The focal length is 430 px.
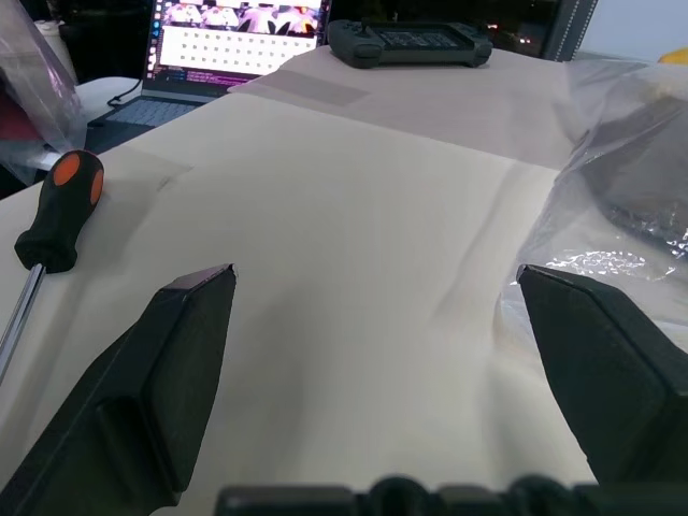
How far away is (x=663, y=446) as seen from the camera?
0.06 metres

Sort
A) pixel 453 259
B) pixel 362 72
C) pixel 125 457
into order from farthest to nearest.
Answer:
pixel 362 72 → pixel 453 259 → pixel 125 457

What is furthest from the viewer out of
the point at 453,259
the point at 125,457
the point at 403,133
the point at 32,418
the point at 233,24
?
the point at 233,24

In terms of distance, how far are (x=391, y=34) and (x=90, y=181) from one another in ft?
1.35

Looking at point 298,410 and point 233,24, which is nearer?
point 298,410

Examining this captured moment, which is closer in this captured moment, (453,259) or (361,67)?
(453,259)

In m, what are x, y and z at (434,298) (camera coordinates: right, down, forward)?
(0.041, 0.017, 0.189)

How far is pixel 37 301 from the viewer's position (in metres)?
0.17

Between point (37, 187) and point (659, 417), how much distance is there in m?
0.29

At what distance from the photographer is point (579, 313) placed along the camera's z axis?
79mm

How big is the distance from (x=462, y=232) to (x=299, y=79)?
11.96 inches

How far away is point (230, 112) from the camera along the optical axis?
366 millimetres

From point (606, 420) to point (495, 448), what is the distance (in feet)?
0.23

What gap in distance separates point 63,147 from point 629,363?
59.4 centimetres

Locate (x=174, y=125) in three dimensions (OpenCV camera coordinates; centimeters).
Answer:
(-13.2, -10.7, 33.3)

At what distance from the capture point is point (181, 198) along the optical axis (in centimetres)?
24.0

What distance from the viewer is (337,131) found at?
33.9 cm

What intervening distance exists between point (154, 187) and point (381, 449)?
0.645 feet

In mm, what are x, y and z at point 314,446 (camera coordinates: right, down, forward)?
(-8, 57, 129)

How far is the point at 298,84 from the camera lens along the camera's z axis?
1.424 feet

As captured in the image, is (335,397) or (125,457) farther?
(335,397)

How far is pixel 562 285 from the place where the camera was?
0.09m

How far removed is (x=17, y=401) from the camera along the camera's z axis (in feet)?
0.44
